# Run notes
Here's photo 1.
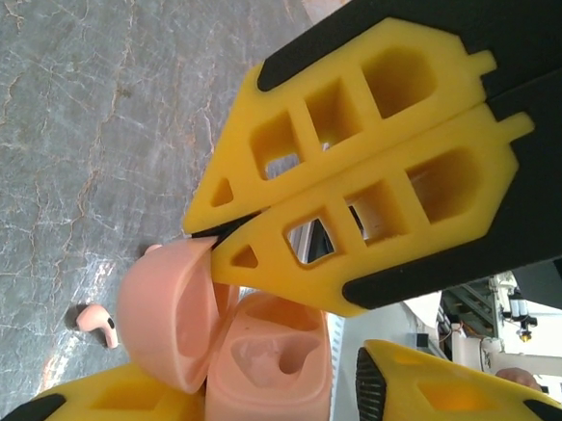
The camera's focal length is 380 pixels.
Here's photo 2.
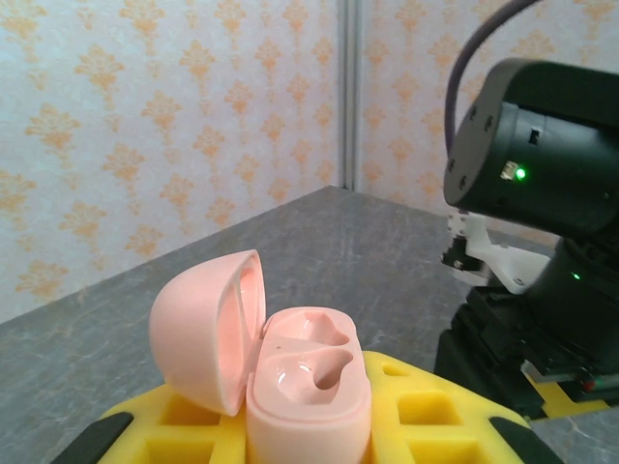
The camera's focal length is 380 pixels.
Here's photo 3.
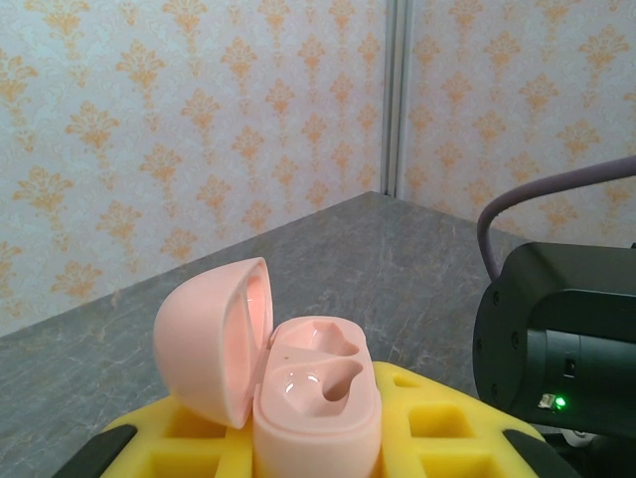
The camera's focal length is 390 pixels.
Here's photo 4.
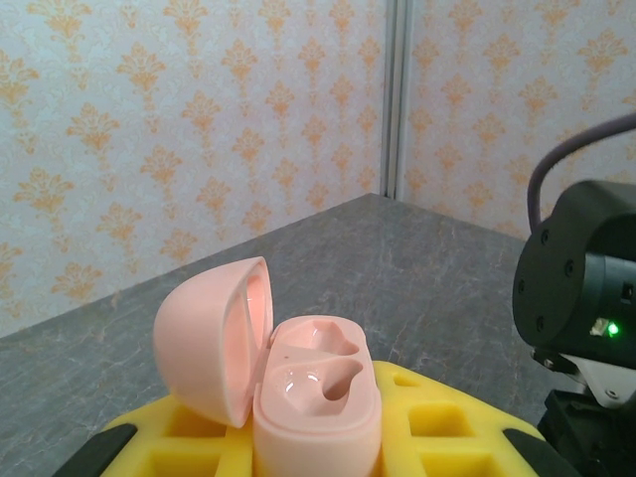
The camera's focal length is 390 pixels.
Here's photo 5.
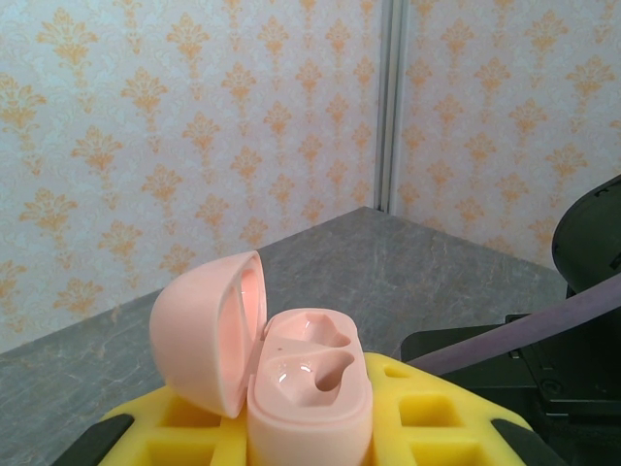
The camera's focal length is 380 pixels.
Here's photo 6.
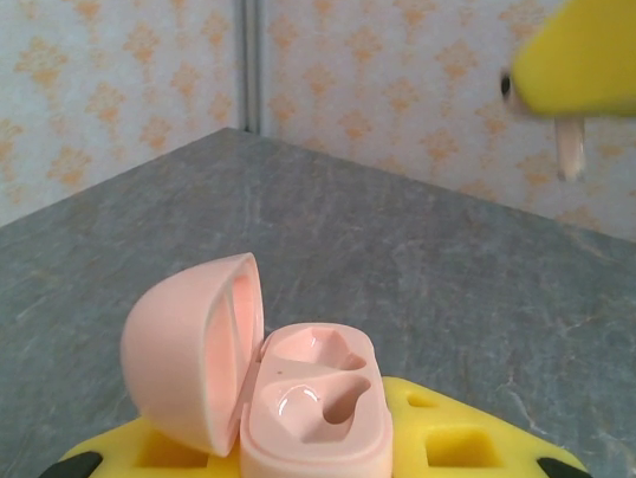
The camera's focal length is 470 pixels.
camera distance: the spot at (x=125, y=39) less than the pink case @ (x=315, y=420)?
no
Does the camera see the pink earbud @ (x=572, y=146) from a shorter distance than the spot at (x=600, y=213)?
yes
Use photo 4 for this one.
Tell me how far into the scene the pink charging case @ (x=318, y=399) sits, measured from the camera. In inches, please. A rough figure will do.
approximately 3 inches
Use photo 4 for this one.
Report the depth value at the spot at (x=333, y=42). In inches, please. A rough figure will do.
approximately 26 inches
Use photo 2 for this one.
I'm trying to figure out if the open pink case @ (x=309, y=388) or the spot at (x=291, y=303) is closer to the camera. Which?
the open pink case @ (x=309, y=388)
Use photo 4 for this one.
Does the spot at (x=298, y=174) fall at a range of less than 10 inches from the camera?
no
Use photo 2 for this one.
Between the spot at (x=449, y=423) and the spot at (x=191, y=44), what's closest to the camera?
the spot at (x=449, y=423)
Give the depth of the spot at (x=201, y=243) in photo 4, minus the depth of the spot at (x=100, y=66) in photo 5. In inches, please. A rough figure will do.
7 inches
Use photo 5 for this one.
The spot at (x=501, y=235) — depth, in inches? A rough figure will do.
approximately 28 inches
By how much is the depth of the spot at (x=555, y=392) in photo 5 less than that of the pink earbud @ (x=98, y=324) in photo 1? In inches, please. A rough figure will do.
3 inches
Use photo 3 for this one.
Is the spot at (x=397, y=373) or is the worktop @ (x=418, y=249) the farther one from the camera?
the worktop @ (x=418, y=249)
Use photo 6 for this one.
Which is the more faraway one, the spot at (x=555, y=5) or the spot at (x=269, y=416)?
the spot at (x=555, y=5)
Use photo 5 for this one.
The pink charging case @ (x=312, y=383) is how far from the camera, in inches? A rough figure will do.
approximately 3 inches
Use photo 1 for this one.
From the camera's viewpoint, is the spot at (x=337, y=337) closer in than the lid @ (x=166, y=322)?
no
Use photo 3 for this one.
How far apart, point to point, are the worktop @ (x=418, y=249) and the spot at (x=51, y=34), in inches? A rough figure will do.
approximately 21 inches
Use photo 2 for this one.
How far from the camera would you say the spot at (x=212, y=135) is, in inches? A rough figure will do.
approximately 25 inches
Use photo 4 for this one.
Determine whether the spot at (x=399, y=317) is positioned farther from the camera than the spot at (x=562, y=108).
no
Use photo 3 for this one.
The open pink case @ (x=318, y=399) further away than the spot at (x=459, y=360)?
no
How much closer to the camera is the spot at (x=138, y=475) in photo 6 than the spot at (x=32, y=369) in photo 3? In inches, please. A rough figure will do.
14 inches
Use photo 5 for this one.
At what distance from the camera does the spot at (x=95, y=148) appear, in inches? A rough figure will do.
approximately 19 inches
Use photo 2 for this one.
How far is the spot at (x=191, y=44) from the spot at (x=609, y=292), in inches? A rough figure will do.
approximately 23 inches
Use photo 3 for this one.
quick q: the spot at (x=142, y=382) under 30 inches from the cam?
yes
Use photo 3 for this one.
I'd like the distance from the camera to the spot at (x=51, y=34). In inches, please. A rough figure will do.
approximately 16 inches
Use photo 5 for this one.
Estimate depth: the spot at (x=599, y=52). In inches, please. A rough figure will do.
approximately 21 inches
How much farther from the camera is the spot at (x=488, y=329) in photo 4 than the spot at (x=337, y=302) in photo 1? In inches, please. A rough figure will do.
15 inches
